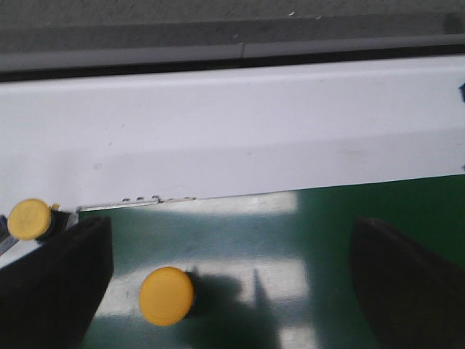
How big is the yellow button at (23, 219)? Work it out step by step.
Real size: about 3.7 cm
Endpoints: (8, 219), (50, 219)
Size in the image = 50 - 8 = 42 px
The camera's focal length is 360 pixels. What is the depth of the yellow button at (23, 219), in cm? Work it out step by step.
Depth = focal length * real size / size in the image = 360 * 3.7 / 42 = 31.7 cm
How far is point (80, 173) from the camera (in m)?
0.412
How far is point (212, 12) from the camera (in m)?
0.377
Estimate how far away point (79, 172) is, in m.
0.412
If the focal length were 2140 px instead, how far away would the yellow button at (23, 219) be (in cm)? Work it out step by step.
Depth = focal length * real size / size in the image = 2140 * 3.7 / 42 = 188.5 cm
